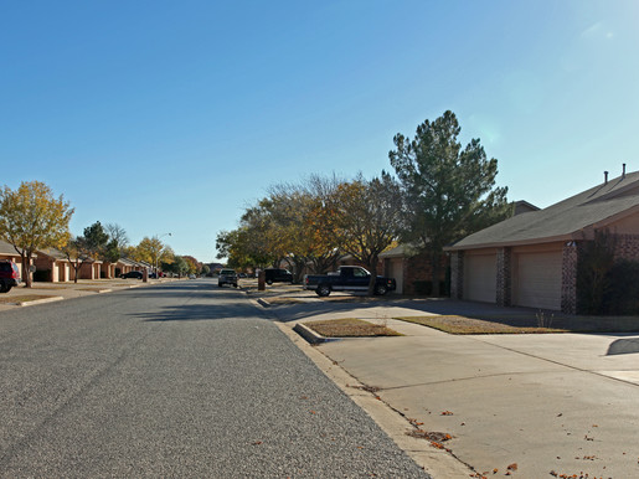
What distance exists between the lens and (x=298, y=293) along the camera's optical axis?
132ft

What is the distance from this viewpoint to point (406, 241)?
3403 cm

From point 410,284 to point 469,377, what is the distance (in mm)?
28232

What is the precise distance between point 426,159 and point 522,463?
29.4 metres

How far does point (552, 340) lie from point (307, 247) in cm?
3597

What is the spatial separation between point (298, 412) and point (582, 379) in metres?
4.27

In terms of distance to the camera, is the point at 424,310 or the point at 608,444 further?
the point at 424,310

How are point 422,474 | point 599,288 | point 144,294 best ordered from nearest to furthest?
1. point 422,474
2. point 599,288
3. point 144,294

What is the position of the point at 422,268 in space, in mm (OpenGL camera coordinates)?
(6365, -1801, -36943)

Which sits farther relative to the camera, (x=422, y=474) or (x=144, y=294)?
(x=144, y=294)

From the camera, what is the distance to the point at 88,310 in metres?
23.0

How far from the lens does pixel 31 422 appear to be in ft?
21.6

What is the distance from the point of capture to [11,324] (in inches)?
682

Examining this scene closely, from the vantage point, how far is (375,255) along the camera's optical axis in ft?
113

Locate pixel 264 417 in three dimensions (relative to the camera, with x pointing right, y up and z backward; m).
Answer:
(-0.63, -2.05, -6.91)

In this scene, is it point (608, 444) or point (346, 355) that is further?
point (346, 355)

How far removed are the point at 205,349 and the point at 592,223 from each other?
13631 millimetres

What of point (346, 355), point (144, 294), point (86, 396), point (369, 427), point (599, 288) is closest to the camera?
point (369, 427)

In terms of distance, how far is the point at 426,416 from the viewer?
7245mm

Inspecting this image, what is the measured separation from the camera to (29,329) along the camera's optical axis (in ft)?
52.2

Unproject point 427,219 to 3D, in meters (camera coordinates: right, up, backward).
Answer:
(6.02, 1.14, -33.36)

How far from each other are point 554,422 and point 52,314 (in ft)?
61.6

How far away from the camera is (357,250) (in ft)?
122
